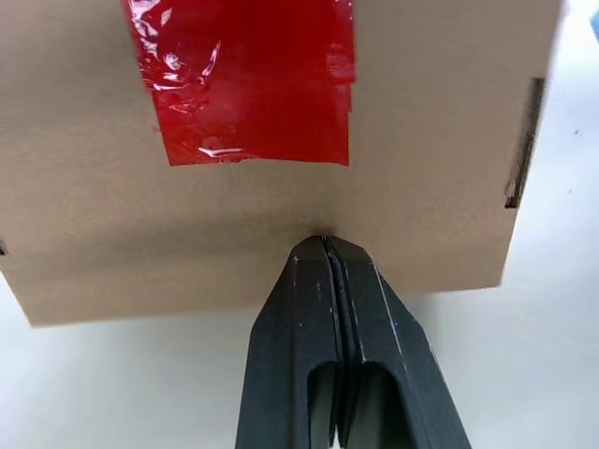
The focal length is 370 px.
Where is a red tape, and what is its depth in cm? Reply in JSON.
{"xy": [244, 79], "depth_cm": 7.0}
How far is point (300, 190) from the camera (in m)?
0.086
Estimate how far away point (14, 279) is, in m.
0.093
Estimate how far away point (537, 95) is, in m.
0.080
